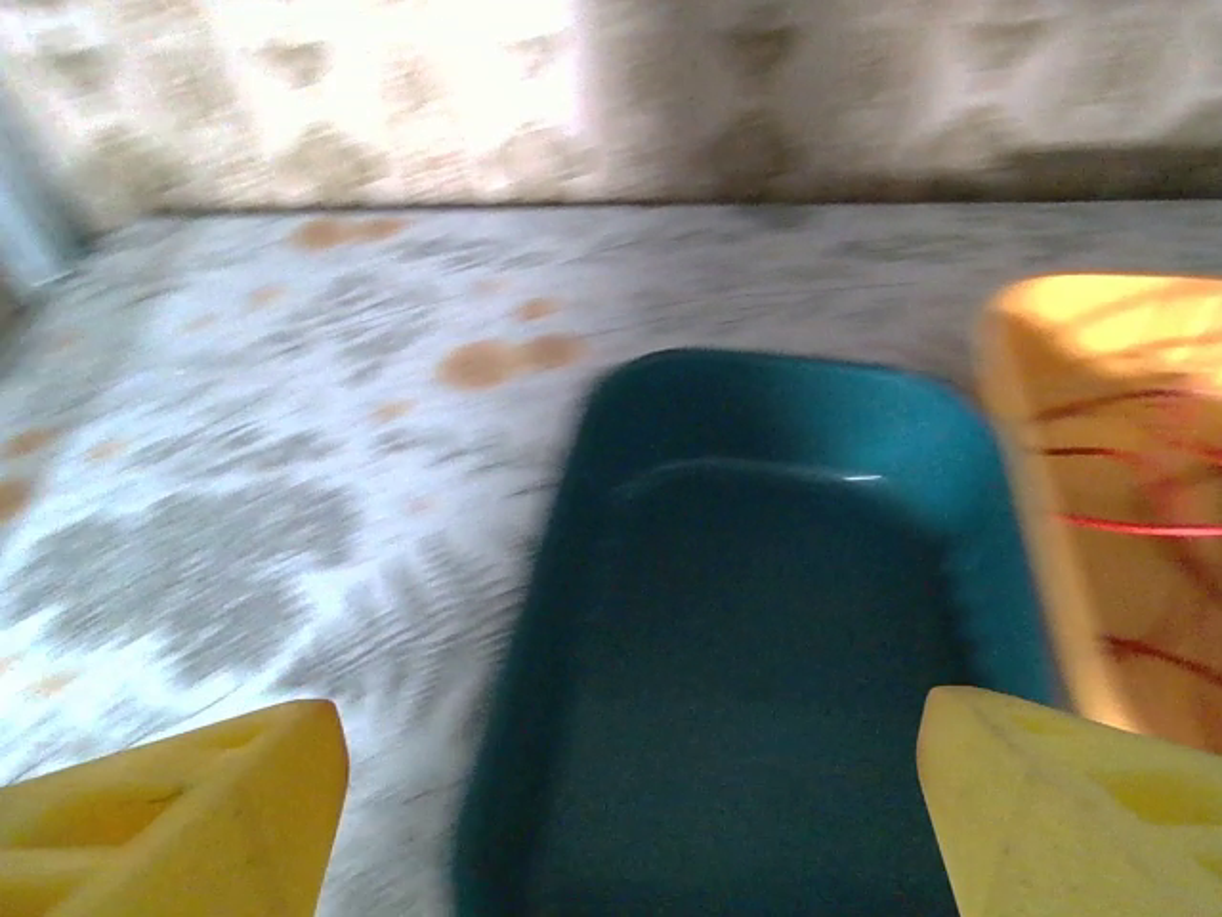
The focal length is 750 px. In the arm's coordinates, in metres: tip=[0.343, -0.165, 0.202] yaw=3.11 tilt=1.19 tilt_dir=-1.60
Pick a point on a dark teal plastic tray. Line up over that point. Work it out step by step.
Dark teal plastic tray: at (783, 549)
Spot straight below the gripper: below the picture
Error right in the picture ~ 0.066 m
Error up in the picture ~ 0.148 m
Picture right, in the arm's axes = (cos(yaw), sin(yaw)) = (cos(3.11), sin(3.11)) = (-1.000, 0.032)
Picture up, in the arm's axes = (-sin(yaw), cos(yaw)) = (-0.032, -1.000)
Move = error right * picture right + error up * picture up = 0.066 * (-1.000, 0.032) + 0.148 * (-0.032, -1.000) = (-0.071, -0.146) m
Goal = tip + move = (0.343, -0.165) + (-0.071, -0.146) = (0.272, -0.311) m
Distance to move = sqrt((-0.071)**2 + (-0.146)**2) = 0.162 m
Already lined up (within 0.02 m)? 0.162 >= 0.02, so no
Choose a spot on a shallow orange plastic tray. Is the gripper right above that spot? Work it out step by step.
Shallow orange plastic tray: at (1100, 367)
Spot straight below the gripper: below the picture
Error right in the picture ~ 0.235 m
Error up in the picture ~ 0.241 m
Picture right, in the arm's axes = (cos(yaw), sin(yaw)) = (cos(3.11), sin(3.11)) = (-1.000, 0.032)
Picture up, in the arm's axes = (-sin(yaw), cos(yaw)) = (-0.032, -1.000)
Move = error right * picture right + error up * picture up = 0.235 * (-1.000, 0.032) + 0.241 * (-0.032, -1.000) = (-0.243, -0.233) m
Goal = tip + move = (0.343, -0.165) + (-0.243, -0.233) = (0.100, -0.398) m
Distance to move = sqrt((-0.243)**2 + (-0.233)**2) = 0.337 m
Lined up (within 0.02 m)? 0.337 >= 0.02, so no
